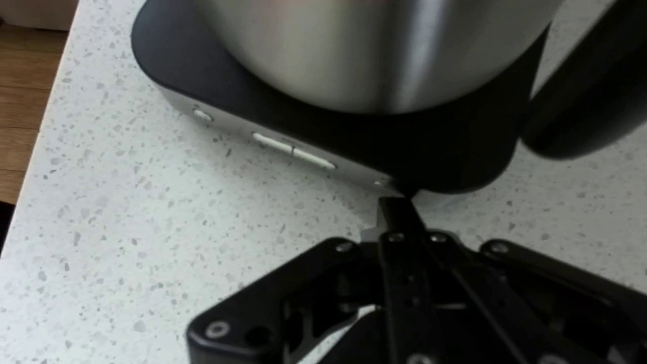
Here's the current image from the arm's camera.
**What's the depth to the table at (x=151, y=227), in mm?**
177 millimetres

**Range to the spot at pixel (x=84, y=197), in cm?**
18.0 centimetres

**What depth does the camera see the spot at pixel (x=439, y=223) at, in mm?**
182 millimetres

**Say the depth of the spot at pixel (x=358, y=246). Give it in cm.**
12.3 centimetres

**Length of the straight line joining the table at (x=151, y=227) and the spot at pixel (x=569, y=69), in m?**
0.174 metres

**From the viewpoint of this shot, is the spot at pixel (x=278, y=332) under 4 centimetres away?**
No

